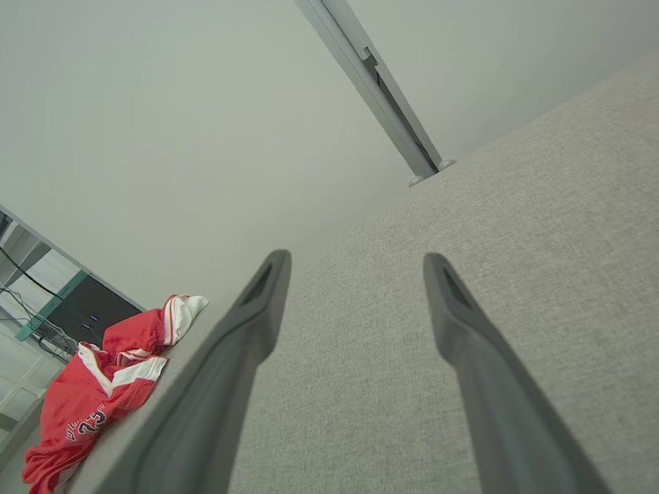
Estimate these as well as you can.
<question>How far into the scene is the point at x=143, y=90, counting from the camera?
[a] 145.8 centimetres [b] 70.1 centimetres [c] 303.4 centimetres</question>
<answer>[b]</answer>
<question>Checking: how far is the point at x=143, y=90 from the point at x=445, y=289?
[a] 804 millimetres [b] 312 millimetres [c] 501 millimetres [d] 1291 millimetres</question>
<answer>[a]</answer>
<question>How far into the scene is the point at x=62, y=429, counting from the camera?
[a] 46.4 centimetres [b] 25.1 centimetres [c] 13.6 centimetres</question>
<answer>[a]</answer>
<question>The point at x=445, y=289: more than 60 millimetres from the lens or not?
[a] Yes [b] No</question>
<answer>[a]</answer>
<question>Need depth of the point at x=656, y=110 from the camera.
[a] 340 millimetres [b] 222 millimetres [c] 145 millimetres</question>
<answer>[b]</answer>
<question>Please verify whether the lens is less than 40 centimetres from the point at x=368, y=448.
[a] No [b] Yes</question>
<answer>[b]</answer>
